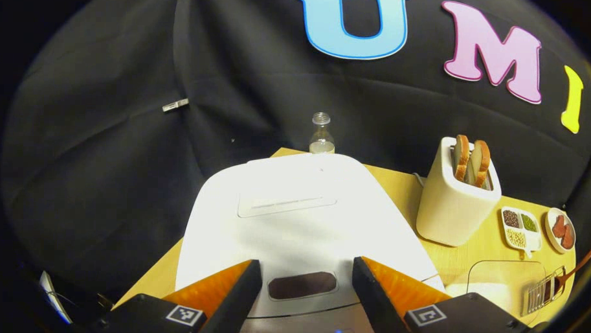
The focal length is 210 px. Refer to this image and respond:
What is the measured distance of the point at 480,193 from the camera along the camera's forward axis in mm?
228

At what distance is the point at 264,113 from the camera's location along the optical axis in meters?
0.650

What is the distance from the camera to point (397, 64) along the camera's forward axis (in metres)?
0.413

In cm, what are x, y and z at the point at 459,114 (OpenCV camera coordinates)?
(42.4, -16.4, 40.0)

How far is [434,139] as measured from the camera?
1.556 ft

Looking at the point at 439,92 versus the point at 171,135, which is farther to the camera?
the point at 171,135

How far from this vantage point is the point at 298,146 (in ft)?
2.199

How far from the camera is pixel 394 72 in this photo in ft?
1.408

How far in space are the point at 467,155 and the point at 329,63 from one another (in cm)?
42.0

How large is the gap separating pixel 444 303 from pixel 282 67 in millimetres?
638

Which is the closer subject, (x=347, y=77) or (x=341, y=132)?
(x=347, y=77)

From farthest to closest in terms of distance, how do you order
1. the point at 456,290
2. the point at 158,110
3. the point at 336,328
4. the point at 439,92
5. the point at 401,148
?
the point at 158,110, the point at 401,148, the point at 439,92, the point at 456,290, the point at 336,328

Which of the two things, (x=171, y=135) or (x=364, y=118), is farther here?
(x=171, y=135)

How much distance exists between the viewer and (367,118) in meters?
0.533

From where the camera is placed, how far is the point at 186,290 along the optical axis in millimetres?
92

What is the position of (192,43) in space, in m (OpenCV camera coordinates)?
(-0.379, -0.510, 0.557)

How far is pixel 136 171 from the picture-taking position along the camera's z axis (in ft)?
1.960

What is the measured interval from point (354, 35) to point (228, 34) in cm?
39.8

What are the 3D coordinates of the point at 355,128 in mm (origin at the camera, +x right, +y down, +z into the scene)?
(168, -124, 563)

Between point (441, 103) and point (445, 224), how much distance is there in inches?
13.59

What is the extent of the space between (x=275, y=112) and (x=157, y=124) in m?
0.446

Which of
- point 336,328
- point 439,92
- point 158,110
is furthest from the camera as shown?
point 158,110

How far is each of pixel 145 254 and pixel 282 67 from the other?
981mm
